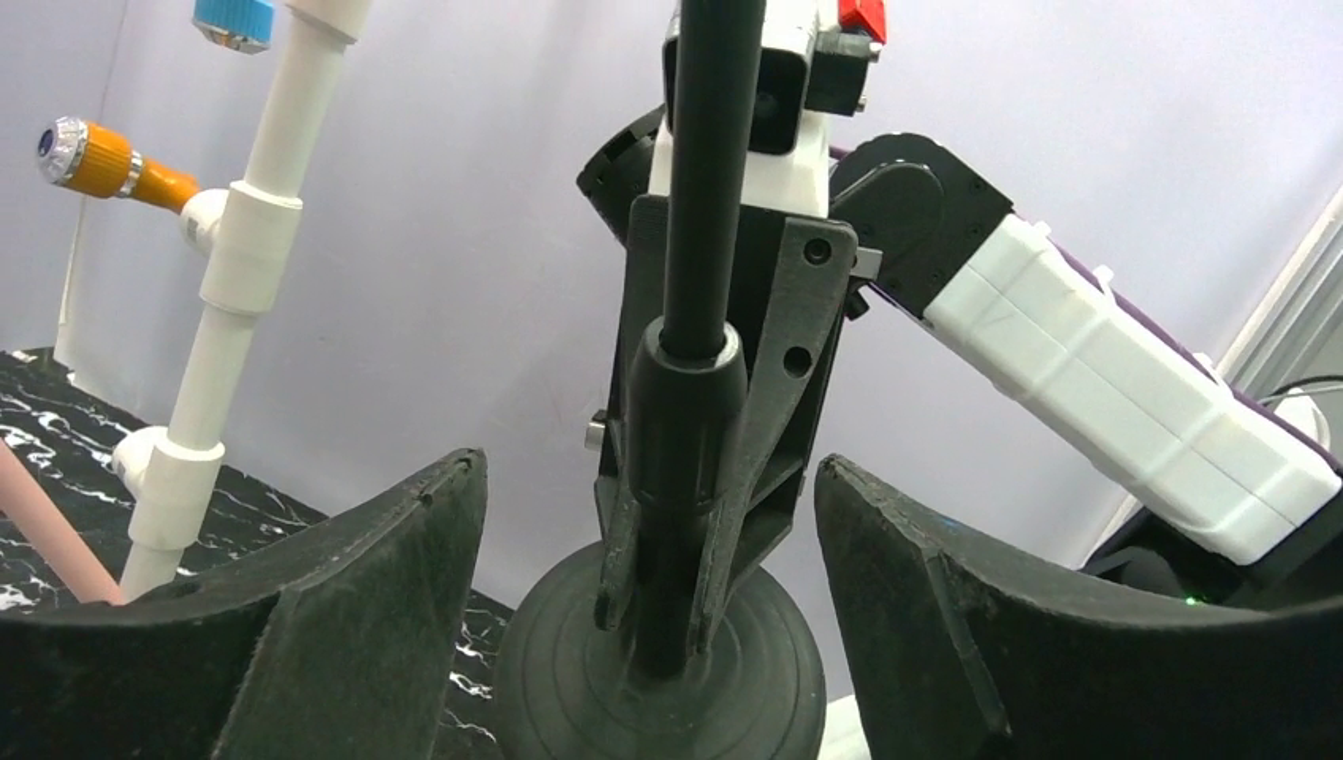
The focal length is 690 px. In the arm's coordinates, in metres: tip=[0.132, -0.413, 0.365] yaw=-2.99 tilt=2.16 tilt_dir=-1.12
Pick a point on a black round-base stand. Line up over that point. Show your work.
Black round-base stand: at (580, 708)
Where the gripper would land: (642, 480)
Offset right in the picture: about 0.016 m (as if seen from straight overhead; perspective puts the point's pixel left of the landing spot)
Offset up in the picture: about 0.032 m (as if seen from straight overhead; perspective puts the point's pixel below the landing spot)
Picture right, in the arm's axes = (cos(yaw), sin(yaw)) = (cos(-2.99), sin(-2.99)) = (-0.989, -0.151)
Picture up, in the arm's axes = (-sin(yaw), cos(yaw)) = (0.151, -0.989)
Move = offset right * picture right + offset up * picture up = 0.016 * (-0.989, -0.151) + 0.032 * (0.151, -0.989) = (-0.011, -0.034) m
Target = tip + move = (0.132, -0.413) + (-0.011, -0.034) = (0.121, -0.447) m
Distance to move = sqrt((-0.011)^2 + (-0.034)^2) = 0.036 m
Already lined up (within 0.02 m)? 0.036 >= 0.02, so no
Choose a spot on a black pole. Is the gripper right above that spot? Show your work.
Black pole: at (724, 35)
Where the gripper would land: (642, 480)
Offset right in the picture: about -0.021 m (as if seen from straight overhead; perspective puts the point's pixel right of the landing spot)
Offset up in the picture: about -0.045 m (as if seen from straight overhead; perspective puts the point's pixel above the landing spot)
Picture right, in the arm's axes = (cos(yaw), sin(yaw)) = (cos(-2.99), sin(-2.99)) = (-0.989, -0.151)
Picture up, in the arm's axes = (-sin(yaw), cos(yaw)) = (0.151, -0.989)
Move = offset right * picture right + offset up * picture up = -0.021 * (-0.989, -0.151) + (-0.045) * (0.151, -0.989) = (0.014, 0.048) m
Target = tip + move = (0.132, -0.413) + (0.014, 0.048) = (0.146, -0.365) m
Distance to move = sqrt(0.014^2 + 0.048^2) = 0.050 m
Lined up (within 0.02 m)? 0.050 >= 0.02, so no
